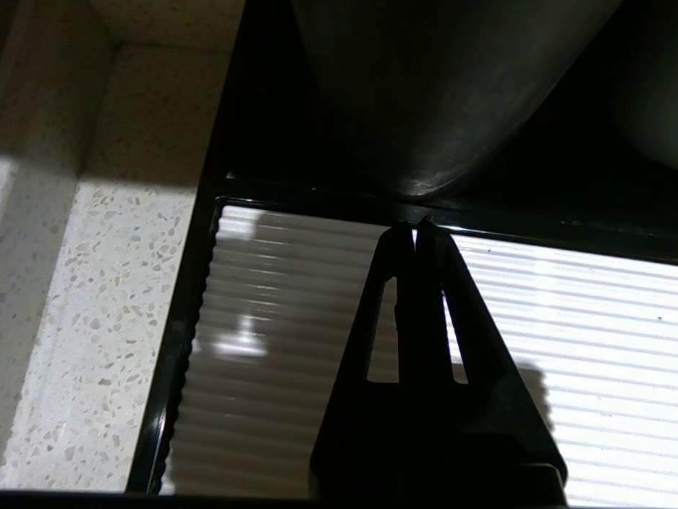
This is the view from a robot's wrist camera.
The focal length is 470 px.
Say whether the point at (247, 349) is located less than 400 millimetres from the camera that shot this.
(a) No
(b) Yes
b

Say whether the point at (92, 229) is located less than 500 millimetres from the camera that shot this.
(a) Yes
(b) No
a

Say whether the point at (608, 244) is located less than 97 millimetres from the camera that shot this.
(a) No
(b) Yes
a

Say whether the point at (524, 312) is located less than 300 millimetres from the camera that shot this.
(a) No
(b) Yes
b

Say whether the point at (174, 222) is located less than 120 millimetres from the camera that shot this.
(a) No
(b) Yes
a

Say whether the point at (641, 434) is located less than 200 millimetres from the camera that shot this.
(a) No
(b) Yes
b

